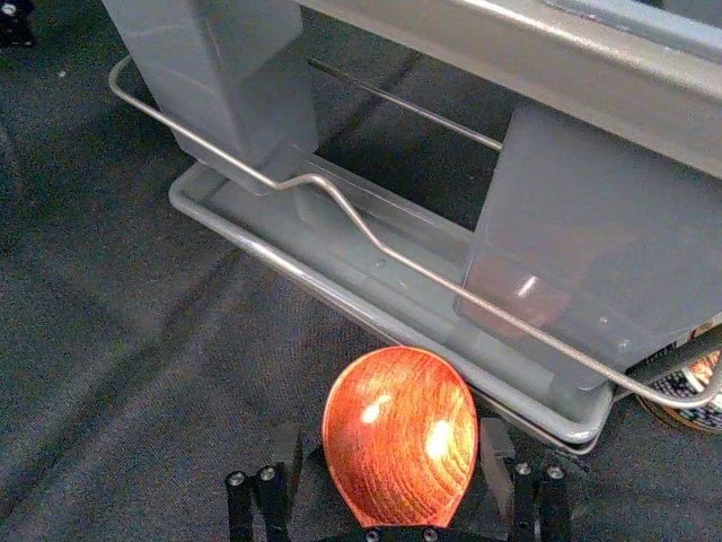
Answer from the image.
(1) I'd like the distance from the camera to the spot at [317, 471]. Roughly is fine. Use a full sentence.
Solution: Seen from the camera, the spot at [317, 471] lies at a depth of 19 centimeters.
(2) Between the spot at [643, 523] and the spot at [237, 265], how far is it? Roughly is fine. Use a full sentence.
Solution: The actual distance between the spot at [237, 265] and the spot at [643, 523] is close to 21 centimeters.
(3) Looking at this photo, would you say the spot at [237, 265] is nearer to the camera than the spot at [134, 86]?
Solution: Yes.
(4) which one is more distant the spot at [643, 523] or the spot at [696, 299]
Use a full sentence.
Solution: Of the spot at [643, 523] and the spot at [696, 299], the one with the larger depth is the spot at [643, 523].
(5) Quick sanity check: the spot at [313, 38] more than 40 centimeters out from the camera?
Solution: No.
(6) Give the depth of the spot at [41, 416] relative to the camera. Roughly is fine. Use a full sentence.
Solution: The camera depth at the spot at [41, 416] is 20 centimeters.
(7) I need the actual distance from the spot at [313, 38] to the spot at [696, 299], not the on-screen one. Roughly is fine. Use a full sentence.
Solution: The 3D distance between the spot at [313, 38] and the spot at [696, 299] comes to 32 centimeters.
